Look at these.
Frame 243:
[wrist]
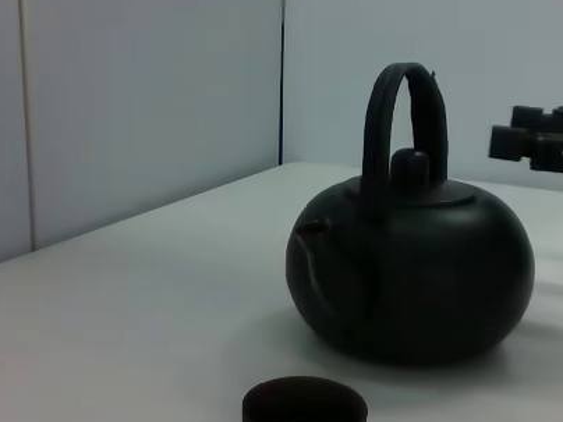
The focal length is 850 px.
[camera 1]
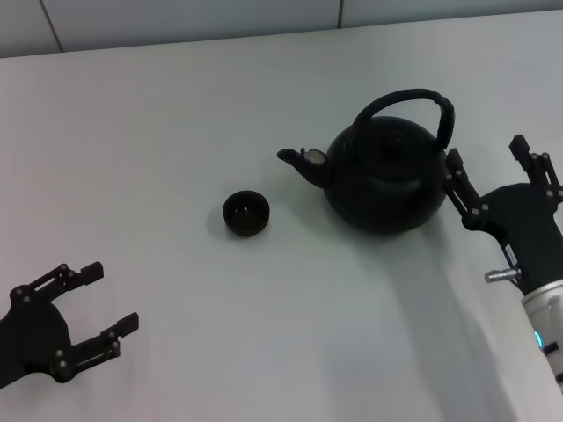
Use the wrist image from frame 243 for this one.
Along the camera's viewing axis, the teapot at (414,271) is 40.9 cm out.
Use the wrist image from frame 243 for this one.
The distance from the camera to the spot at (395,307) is 41.2 cm.
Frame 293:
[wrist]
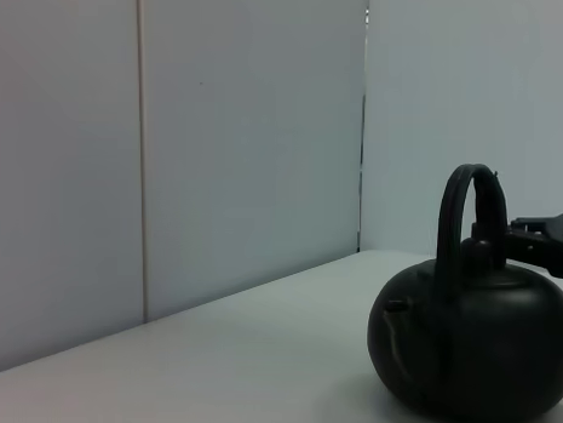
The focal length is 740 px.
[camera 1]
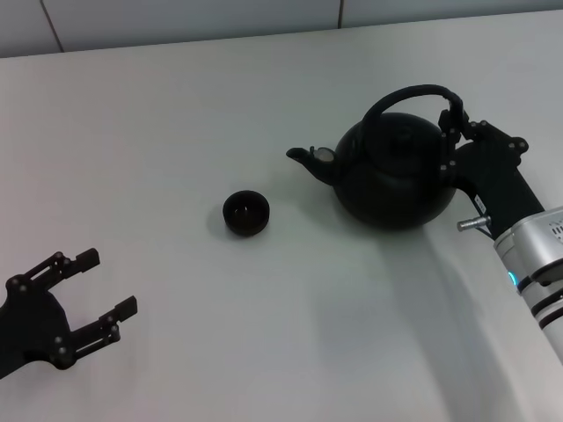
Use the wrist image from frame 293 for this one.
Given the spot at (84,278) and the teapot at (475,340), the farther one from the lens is the spot at (84,278).
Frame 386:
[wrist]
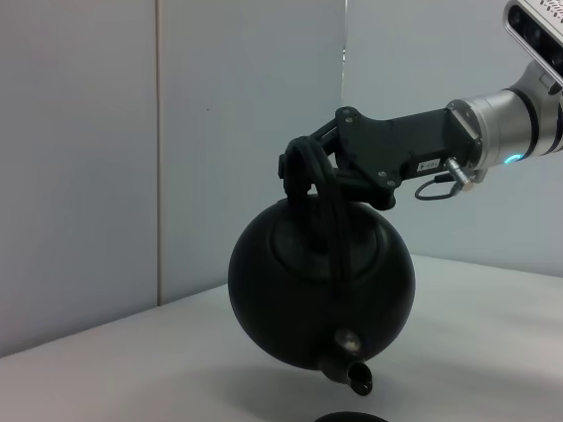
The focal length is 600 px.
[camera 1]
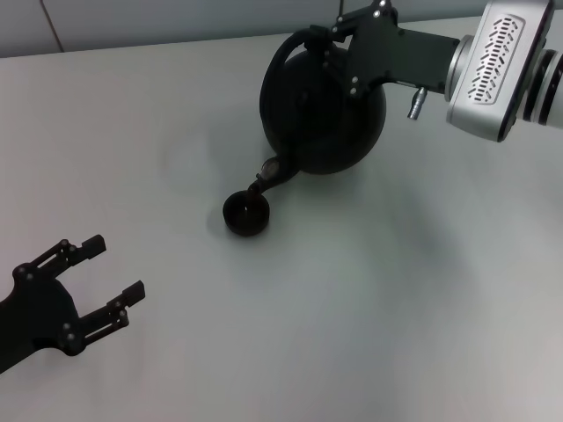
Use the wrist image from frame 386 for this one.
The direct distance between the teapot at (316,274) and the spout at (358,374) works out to 6.3 cm.
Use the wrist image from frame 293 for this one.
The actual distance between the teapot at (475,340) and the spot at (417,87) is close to 54.0 cm.
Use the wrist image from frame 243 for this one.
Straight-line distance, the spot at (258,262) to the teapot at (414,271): 21.4 cm.
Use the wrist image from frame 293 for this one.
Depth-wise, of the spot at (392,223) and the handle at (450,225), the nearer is the handle at (450,225).
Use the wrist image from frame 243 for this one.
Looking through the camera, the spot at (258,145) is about 90.4 cm away.
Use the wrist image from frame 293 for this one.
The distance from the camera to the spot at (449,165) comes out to 87.9 cm.
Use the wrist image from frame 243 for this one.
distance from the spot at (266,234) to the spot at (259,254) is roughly 5.1 cm
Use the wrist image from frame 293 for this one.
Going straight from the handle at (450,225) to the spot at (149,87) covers 30.8 cm.
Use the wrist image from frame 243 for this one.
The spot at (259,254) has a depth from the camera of 63.0 cm.
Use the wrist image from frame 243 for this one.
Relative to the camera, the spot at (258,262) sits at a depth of 60.8 cm.
